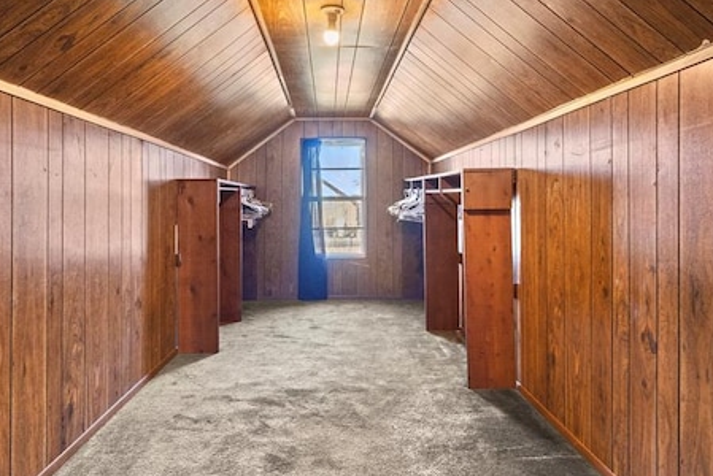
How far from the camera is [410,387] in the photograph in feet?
11.5

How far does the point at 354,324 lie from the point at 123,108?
318cm

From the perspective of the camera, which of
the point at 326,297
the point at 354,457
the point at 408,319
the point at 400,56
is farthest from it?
the point at 326,297

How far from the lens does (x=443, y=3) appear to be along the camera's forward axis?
2578 millimetres

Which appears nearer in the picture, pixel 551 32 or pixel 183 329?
pixel 551 32

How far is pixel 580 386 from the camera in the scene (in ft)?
8.57

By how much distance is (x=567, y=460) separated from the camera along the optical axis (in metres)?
2.53

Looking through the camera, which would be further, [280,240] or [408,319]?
[280,240]

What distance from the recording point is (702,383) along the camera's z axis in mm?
1722

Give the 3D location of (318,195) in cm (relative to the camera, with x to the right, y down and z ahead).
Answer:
(-49, -54, 681)

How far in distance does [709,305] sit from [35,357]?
8.21 ft

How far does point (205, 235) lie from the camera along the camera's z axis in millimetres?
4287

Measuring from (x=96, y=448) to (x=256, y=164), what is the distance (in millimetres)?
4594

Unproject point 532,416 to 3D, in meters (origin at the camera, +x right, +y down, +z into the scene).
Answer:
(0.99, 1.01, 3.07)

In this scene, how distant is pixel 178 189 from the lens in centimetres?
429

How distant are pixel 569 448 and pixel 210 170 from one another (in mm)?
4411

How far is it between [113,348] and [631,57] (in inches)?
116

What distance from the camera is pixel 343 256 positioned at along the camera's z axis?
687 cm

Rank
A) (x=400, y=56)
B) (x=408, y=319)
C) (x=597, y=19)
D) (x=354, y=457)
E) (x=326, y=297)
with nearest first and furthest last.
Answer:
(x=597, y=19) → (x=354, y=457) → (x=400, y=56) → (x=408, y=319) → (x=326, y=297)

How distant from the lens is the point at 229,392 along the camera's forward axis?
343cm

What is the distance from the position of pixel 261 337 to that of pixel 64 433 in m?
2.44

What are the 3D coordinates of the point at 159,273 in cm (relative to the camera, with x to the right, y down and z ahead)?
(-144, 26, 385)
